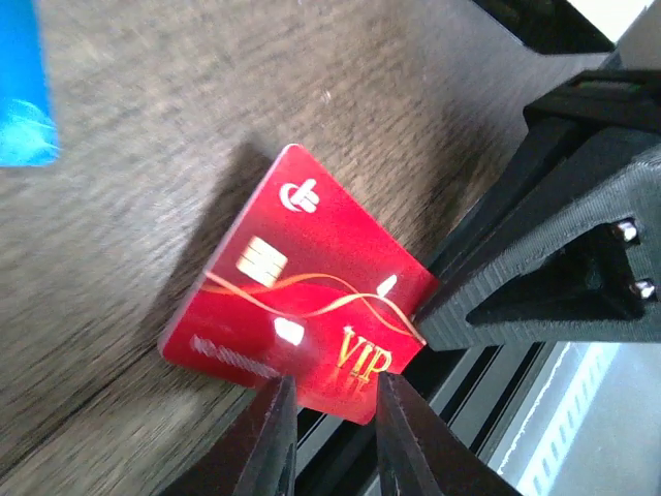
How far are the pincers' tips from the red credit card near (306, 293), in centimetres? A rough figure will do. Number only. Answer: 3
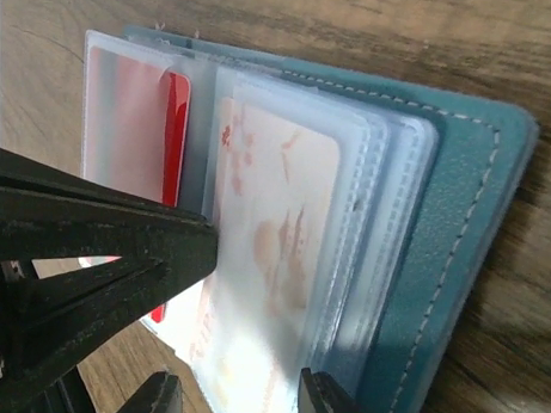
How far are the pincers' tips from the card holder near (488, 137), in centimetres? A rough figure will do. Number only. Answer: 7
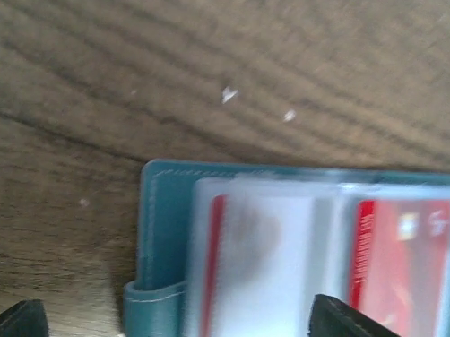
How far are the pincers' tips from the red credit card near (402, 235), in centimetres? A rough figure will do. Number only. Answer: 10
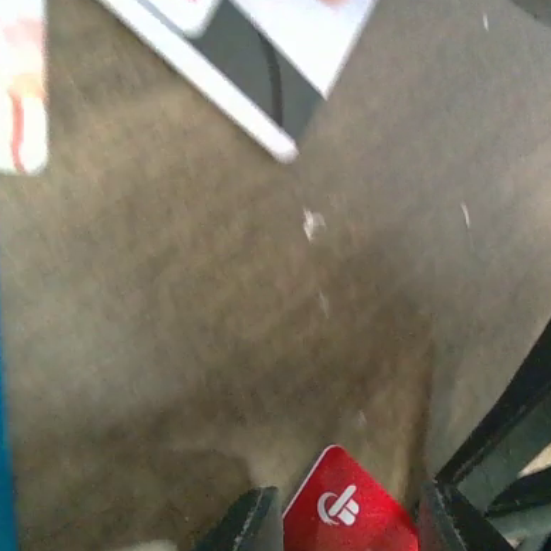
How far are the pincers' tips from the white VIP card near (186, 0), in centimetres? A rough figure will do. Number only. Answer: 9
